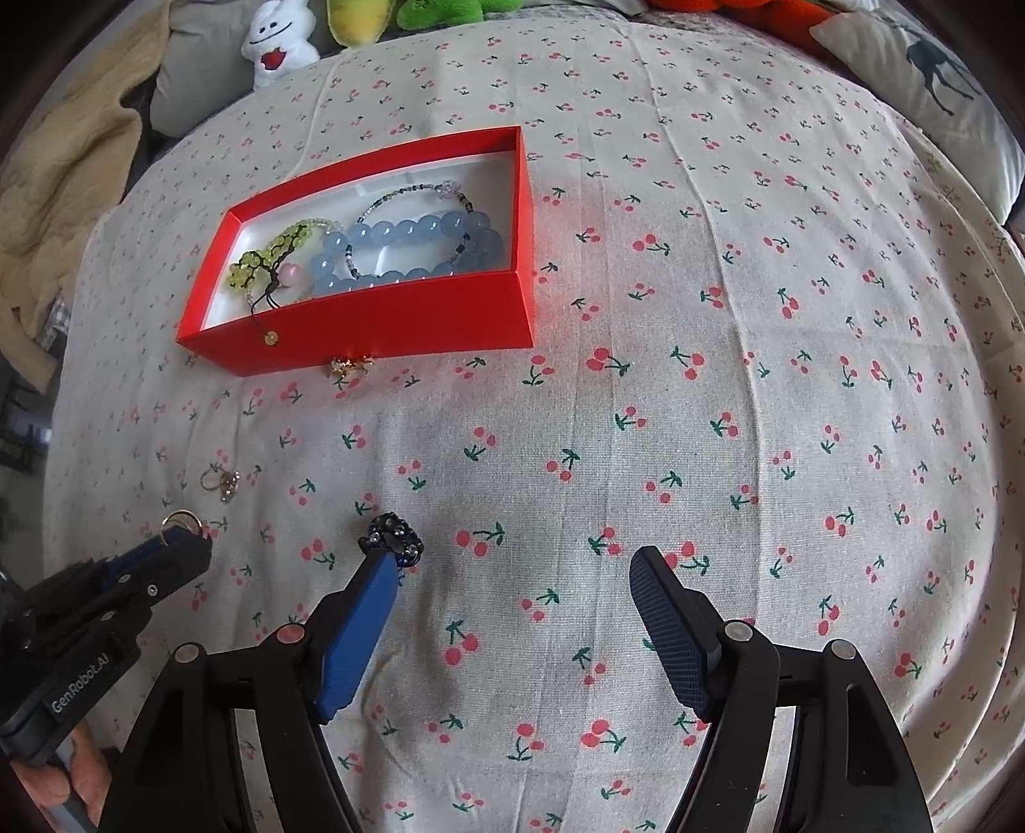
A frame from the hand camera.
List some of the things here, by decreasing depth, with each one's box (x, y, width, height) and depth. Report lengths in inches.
1. gold hair clip: [329, 357, 44, 23]; 7.0 in
2. black beaded ring: [357, 512, 67, 57]; 5.8 in
3. red box: [177, 126, 357, 250]; 5.5 in

